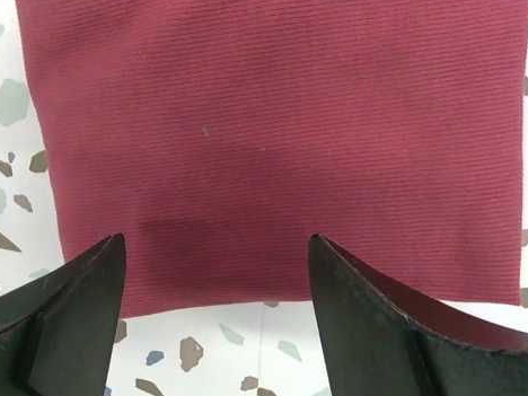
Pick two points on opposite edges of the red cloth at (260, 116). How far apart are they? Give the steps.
Real size ≈ 17.4 cm
Endpoints: (40, 116), (521, 116)
Size in pixels = 521 − 40 = 481 px
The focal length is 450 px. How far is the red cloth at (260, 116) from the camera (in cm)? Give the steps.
Distance = focal length × real size ÷ size in pixels = 450 × 17.4 ÷ 481 = 16.3 cm
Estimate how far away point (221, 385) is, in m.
0.23
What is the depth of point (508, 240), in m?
0.16
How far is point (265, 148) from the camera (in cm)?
15.8
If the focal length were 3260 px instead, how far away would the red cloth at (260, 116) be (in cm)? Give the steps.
Distance = focal length × real size ÷ size in pixels = 3260 × 17.4 ÷ 481 = 117.9 cm
